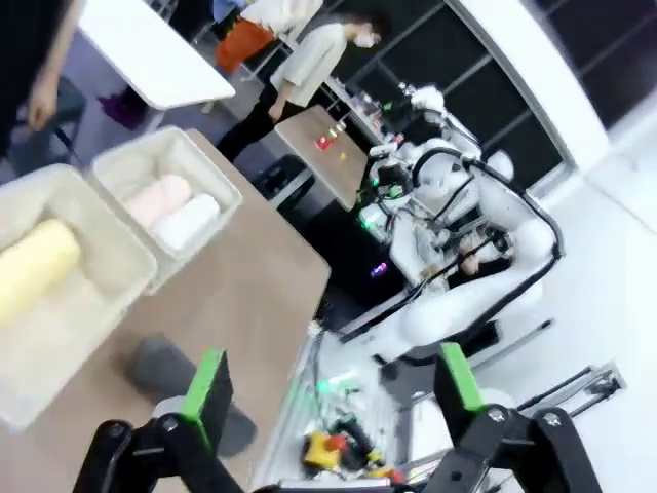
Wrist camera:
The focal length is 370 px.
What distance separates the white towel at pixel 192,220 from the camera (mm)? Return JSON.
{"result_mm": 637}
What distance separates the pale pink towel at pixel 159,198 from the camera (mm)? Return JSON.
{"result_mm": 633}
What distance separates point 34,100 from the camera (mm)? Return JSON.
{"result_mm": 558}
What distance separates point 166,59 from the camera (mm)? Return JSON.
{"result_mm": 1120}
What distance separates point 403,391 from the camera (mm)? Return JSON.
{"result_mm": 1322}
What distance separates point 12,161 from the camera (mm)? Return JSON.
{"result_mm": 1204}
